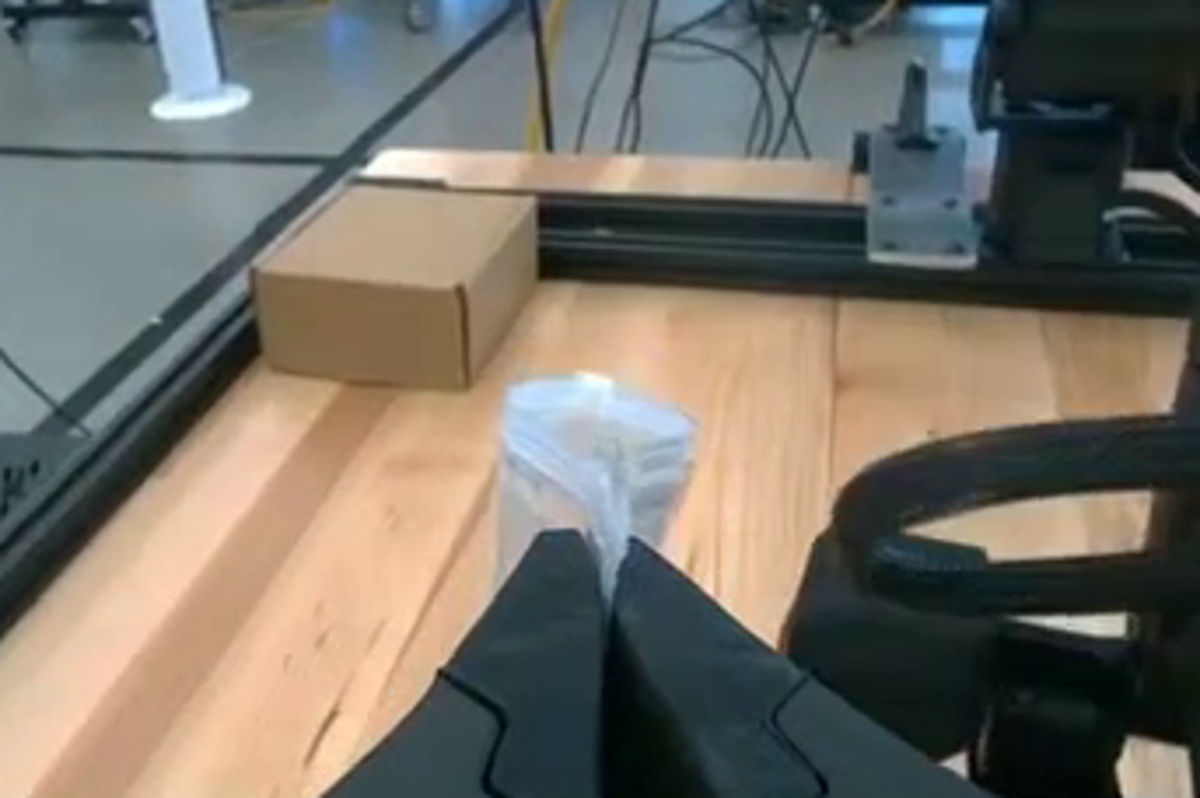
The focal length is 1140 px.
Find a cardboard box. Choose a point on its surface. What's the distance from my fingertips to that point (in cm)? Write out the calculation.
Where the fingertips would meet: pixel (593, 596), depth ≈ 11.0 cm
Cardboard box: pixel (397, 281), depth ≈ 49.7 cm
Forward = object depth - fingertip depth = 49.7 - 11.0 = 38.7 cm
Right of the fingertips ≈ -5.0 cm
Down from the fingertips ≈ -7.0 cm
Straight-line distance = sqrt(forward^2 + right^2 + down^2) = sqrt(38.7^2 + (-5.0)^2 + (-7.0)^2) = 39.6 cm
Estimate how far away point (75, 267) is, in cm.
245.9
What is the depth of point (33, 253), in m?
2.54
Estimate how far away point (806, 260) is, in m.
0.56
